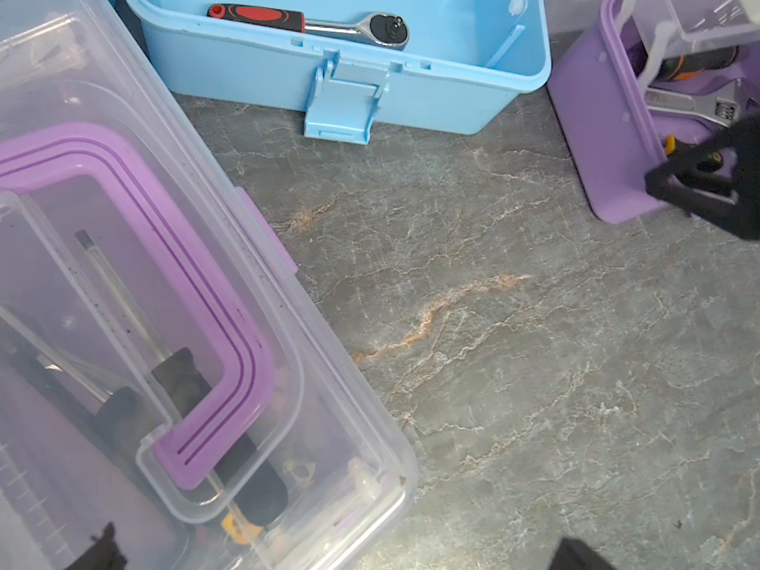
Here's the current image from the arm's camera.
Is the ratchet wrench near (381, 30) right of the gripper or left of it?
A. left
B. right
B.

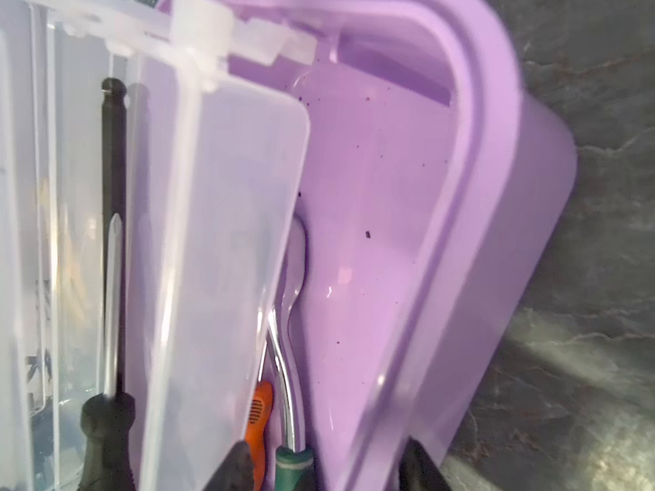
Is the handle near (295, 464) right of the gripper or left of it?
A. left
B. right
A.

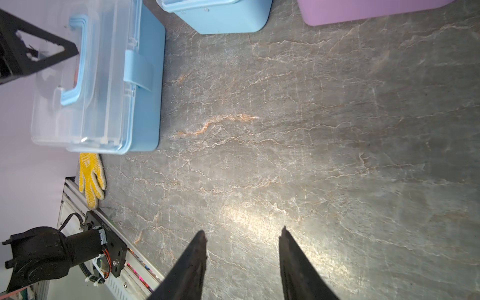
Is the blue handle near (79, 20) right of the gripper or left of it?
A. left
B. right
A.

